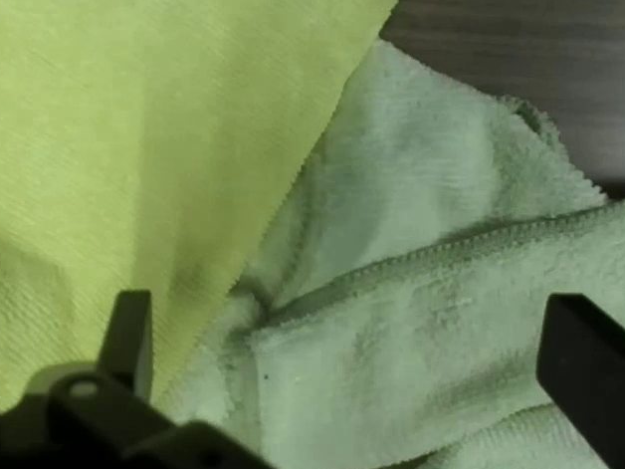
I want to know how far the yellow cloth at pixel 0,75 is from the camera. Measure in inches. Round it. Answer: 7 inches
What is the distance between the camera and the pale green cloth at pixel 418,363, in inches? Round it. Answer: 9 inches
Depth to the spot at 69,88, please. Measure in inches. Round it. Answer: 7 inches
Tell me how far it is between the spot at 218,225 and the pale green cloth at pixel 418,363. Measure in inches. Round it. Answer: 3 inches
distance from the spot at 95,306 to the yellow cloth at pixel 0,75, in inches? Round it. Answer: 3 inches
